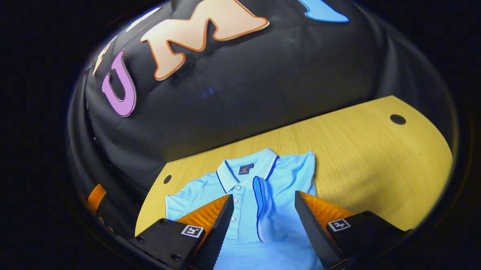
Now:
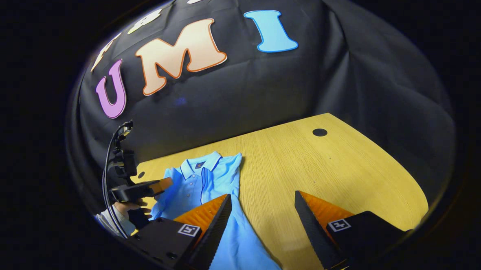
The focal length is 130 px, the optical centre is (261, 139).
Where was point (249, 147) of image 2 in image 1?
[317, 140]
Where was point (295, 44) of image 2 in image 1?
[345, 18]
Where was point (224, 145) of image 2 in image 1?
[277, 137]
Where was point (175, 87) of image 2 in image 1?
[199, 64]
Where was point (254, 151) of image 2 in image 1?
[326, 146]
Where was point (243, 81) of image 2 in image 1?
[298, 50]
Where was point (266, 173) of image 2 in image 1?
[355, 183]
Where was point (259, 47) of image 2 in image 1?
[307, 14]
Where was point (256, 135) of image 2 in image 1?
[322, 123]
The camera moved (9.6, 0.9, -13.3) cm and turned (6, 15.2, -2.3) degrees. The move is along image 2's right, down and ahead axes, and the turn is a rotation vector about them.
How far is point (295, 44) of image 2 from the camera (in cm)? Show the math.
In image 1: (345, 18)
Lens distortion: too large to triangulate
Depth ≈ 37.2 cm
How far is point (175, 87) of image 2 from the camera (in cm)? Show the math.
In image 1: (199, 64)
Lens distortion: too large to triangulate
Depth ≈ 36.2 cm
